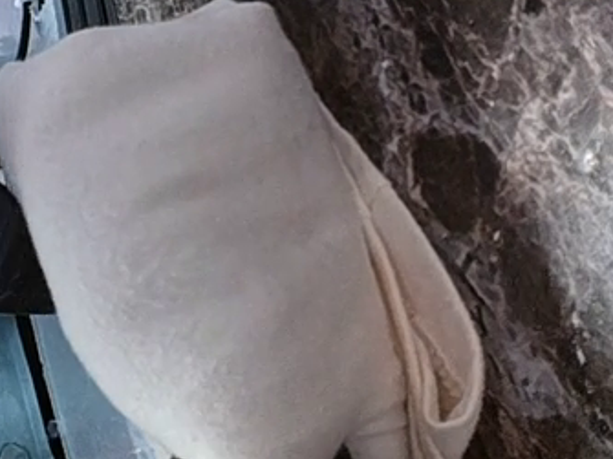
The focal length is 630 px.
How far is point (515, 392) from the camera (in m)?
0.083
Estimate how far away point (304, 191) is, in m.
0.091
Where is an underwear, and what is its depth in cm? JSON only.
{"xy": [218, 293], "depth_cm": 8.1}
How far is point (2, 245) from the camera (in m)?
0.089
